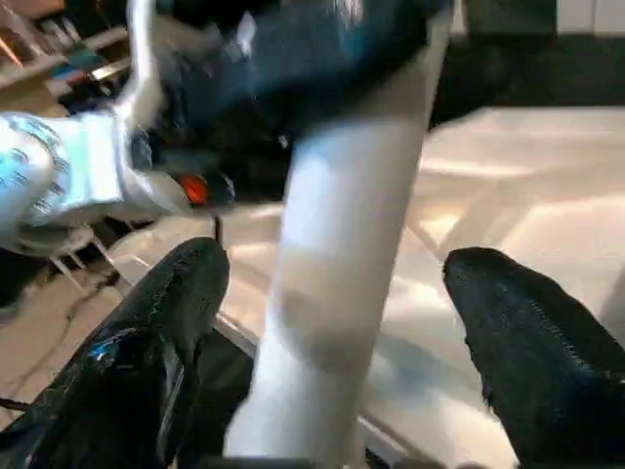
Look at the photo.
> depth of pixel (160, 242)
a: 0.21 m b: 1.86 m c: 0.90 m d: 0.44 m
d
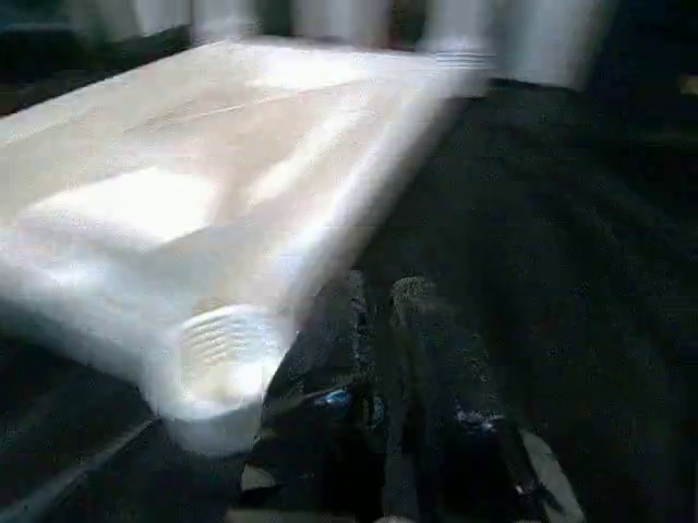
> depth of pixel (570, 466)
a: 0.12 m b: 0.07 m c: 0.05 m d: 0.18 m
d
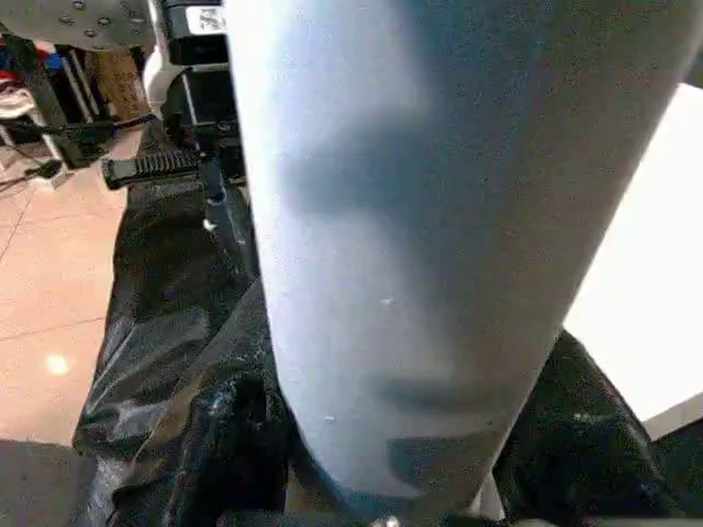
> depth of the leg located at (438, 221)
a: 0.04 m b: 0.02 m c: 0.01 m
a
